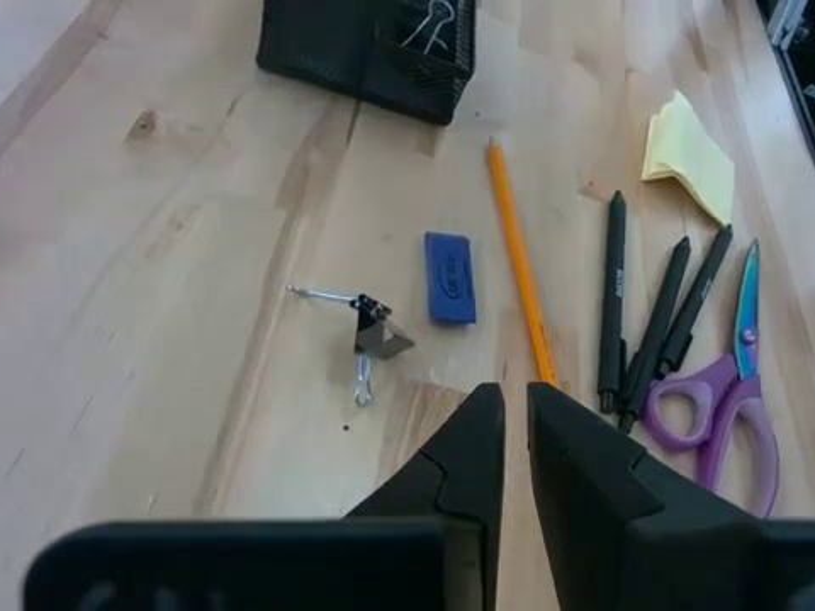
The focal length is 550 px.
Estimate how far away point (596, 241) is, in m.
0.31
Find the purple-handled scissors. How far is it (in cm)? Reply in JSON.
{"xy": [724, 391], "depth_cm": 28.2}
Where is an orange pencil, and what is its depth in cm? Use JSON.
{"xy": [498, 163], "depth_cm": 30.7}
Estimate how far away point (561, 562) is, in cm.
8.0
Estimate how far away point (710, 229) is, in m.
0.36
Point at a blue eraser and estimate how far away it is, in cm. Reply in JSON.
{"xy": [452, 299], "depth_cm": 24.8}
